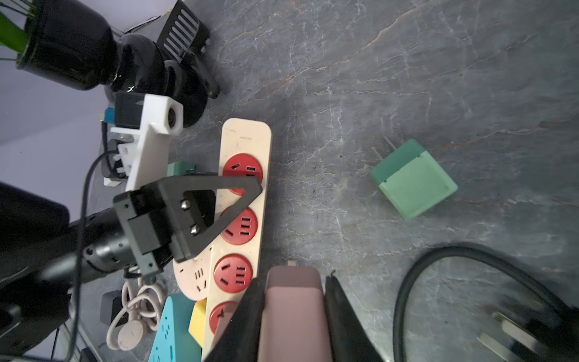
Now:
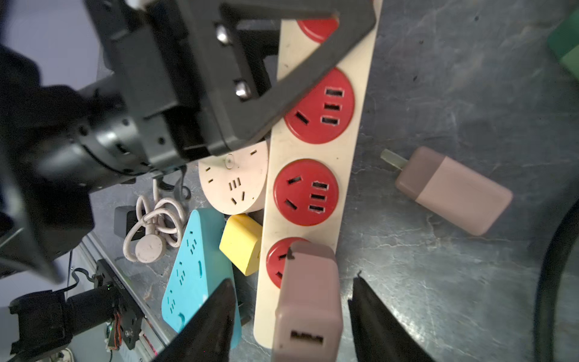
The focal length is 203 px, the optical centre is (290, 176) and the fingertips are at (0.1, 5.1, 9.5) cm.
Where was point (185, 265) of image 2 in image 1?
[160, 350]
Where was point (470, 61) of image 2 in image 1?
[341, 183]
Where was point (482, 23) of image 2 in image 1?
[344, 159]
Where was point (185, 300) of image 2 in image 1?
out of view
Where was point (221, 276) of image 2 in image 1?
[189, 359]
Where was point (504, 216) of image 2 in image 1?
[374, 291]
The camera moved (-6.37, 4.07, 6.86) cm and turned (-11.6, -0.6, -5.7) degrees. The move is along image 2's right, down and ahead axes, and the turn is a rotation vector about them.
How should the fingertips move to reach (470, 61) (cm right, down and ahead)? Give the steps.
Same point in image 1: (341, 183)
Lens distortion: small
Without the rotation = (341, 183) rotated by (11.6, 0.6, 5.7) degrees = (345, 147)
Shift in x = 345 − 470 = -125 px
Pixels from centre = 345 − 290 = 55 px
Depth = (focal length × move right − pixels from centre × move ahead) / shift = (203 × (-6.37) − 55 × 6.86) / (-125) = (-1293.11 − 377.3) / (-125) = -1670.41 / (-125) = 13.4 cm
Right of the camera ≈ 11.9 cm
Down from the camera ≈ -7.0 cm
From the fingertips = (right, down, depth) − fingertips = (11.9, -7.0, 13.4) − (0.1, 5.1, 9.5) = (11.8, -12.1, 3.9) cm
Is that point where the fingertips would close? no
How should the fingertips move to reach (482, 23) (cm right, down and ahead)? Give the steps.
Same point in image 1: (344, 159)
Lens distortion: small
Without the rotation = (344, 159) rotated by (11.6, 0.6, 5.7) degrees = (352, 122)
Shift in x = 352 − 482 = -130 px
Pixels from centre = 352 − 290 = 62 px
Depth = (focal length × move right − pixels from centre × move ahead) / shift = (203 × (-6.37) − 62 × 6.86) / (-130) = (-1293.11 − 425.32) / (-130) = -1718.43 / (-130) = 13.2 cm
Right of the camera ≈ 12.5 cm
Down from the camera ≈ -9.3 cm
From the fingertips = (right, down, depth) − fingertips = (12.5, -9.3, 13.2) − (0.1, 5.1, 9.5) = (12.4, -14.4, 3.7) cm
Is that point where the fingertips would close? no
